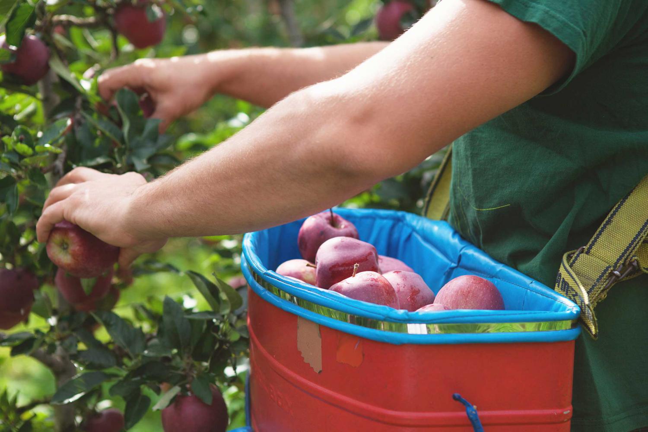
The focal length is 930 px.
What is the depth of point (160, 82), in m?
1.418
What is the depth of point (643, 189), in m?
0.985
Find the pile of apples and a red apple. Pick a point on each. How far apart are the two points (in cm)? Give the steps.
Pile of apples: at (375, 272), depth ≈ 105.9 cm
Red apple: at (80, 251), depth ≈ 120.2 cm
Difference across the image ≈ 37.5 cm
Depth difference = 120.2 - 105.9 = 14.3 cm
Distance = √(difference across the image² + depth difference²) = √(37.5² + 14.3²) = 40.1 cm
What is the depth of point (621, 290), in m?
1.012
